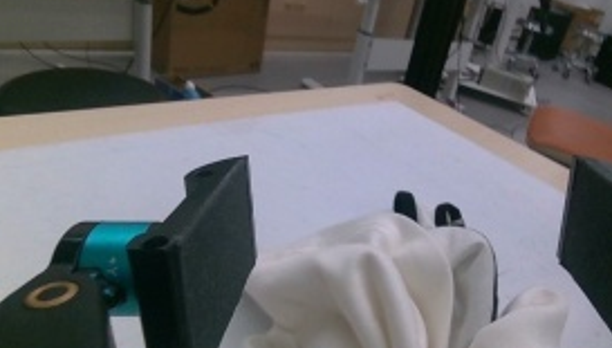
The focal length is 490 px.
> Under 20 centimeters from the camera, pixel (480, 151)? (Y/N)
N
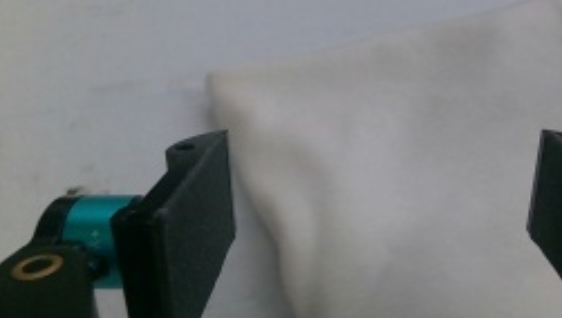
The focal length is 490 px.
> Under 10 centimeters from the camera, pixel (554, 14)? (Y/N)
N
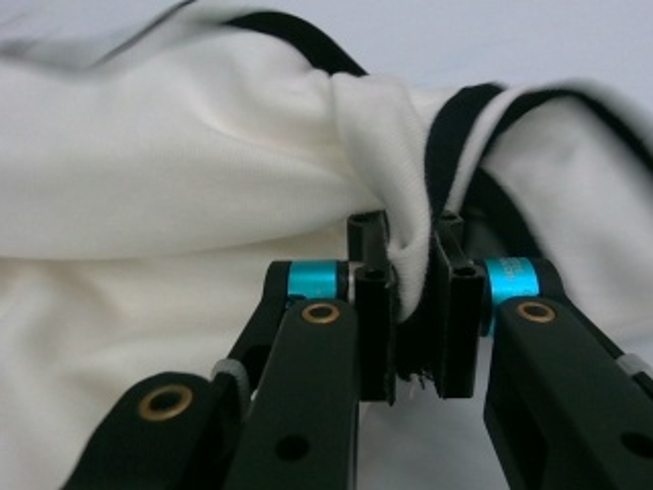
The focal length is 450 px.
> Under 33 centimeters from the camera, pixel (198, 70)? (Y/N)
Y
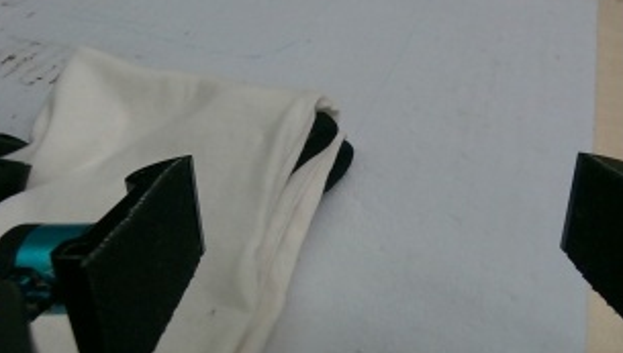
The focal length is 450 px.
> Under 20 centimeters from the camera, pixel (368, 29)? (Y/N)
N
